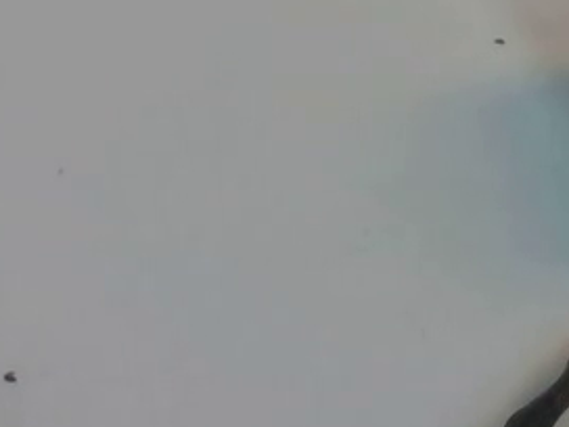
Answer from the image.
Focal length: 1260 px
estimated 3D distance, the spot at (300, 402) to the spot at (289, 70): 121mm
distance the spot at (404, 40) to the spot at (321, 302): 106mm
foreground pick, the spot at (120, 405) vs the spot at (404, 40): the spot at (120, 405)
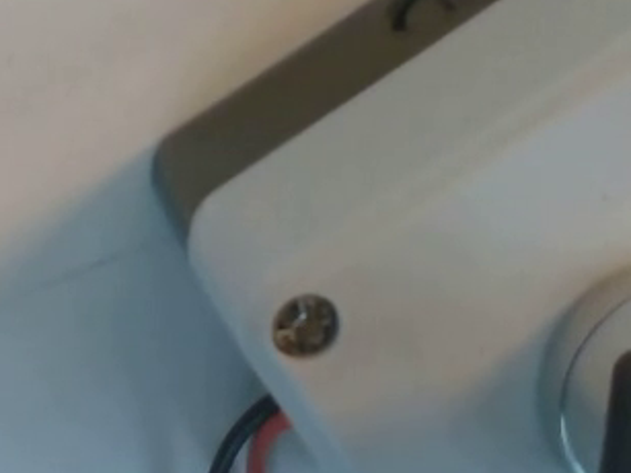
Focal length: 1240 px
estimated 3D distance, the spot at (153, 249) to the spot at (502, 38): 74mm
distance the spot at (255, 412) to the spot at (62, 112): 53mm
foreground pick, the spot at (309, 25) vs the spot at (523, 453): the spot at (523, 453)
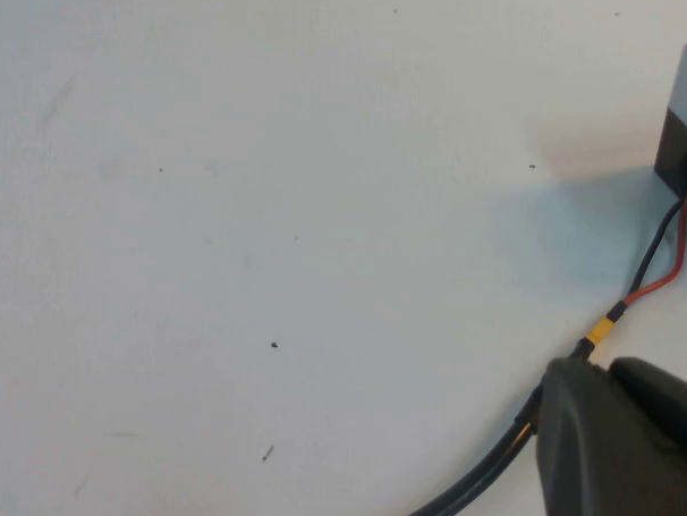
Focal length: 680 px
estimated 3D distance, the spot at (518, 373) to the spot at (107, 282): 200mm
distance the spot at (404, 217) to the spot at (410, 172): 37mm
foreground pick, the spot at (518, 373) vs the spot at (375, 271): the spot at (518, 373)
